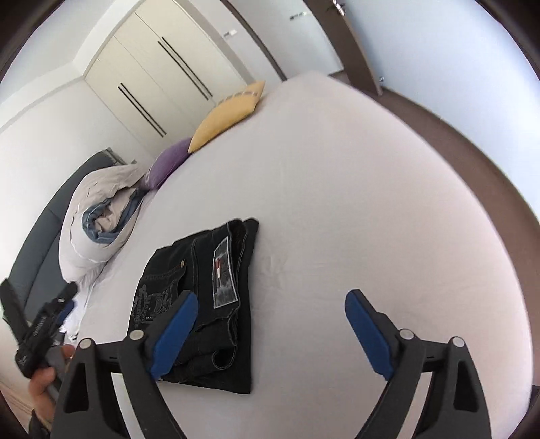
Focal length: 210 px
Input: Report the depth value at the bed @ 354,203.
Output: 225 mm from the camera.
Input: Which of these is closer to the viewer: pixel 215,317 or pixel 129,304?
Output: Pixel 215,317 is closest.
Input: Which is more close to camera, pixel 191,148 or pixel 242,270?
Output: Pixel 242,270, I think.
